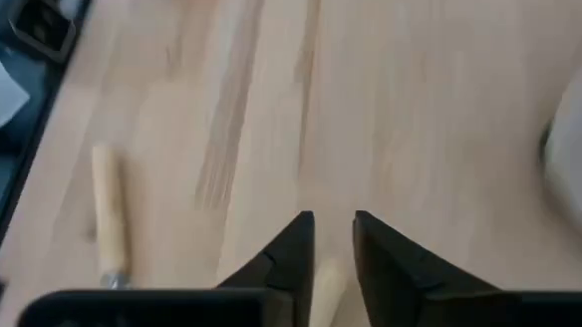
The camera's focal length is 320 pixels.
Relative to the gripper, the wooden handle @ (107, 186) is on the left.
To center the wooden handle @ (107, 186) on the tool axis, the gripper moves 14.8 cm to the left and 3.6 cm down.
